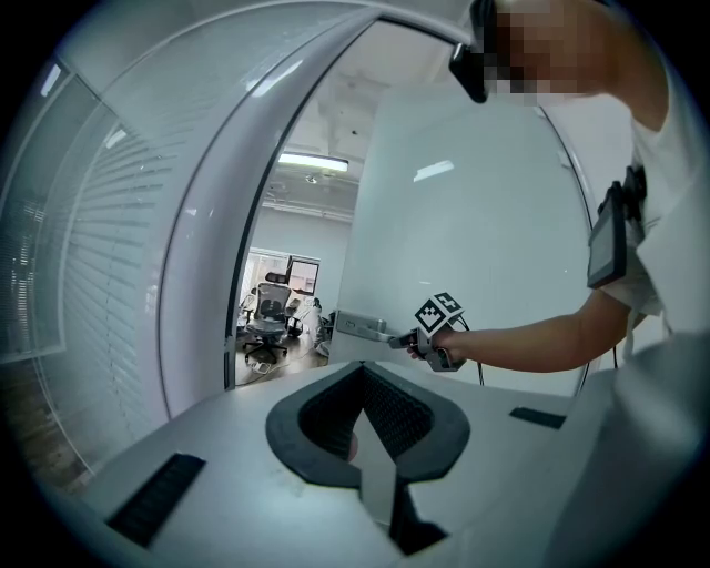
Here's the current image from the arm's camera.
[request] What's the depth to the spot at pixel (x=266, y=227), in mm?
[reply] 3351
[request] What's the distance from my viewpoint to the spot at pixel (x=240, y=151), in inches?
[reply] 7.5
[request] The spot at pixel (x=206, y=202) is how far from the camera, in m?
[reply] 0.182
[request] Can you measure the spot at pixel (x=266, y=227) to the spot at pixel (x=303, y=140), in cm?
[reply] 197.0
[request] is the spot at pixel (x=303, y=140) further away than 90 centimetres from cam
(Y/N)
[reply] Y
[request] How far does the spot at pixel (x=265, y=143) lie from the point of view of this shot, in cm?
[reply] 19.5
